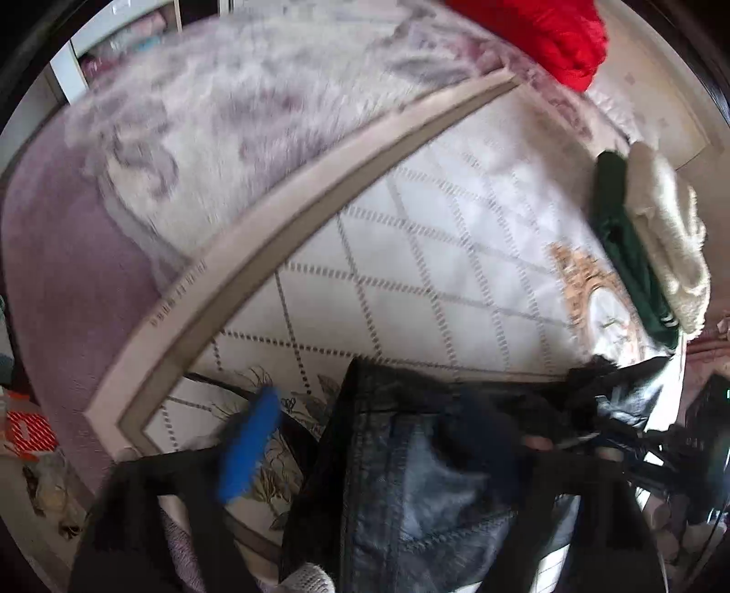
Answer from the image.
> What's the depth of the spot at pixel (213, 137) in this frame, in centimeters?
20
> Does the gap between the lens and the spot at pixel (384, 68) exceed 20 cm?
Yes.
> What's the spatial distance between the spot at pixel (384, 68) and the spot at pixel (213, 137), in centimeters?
25
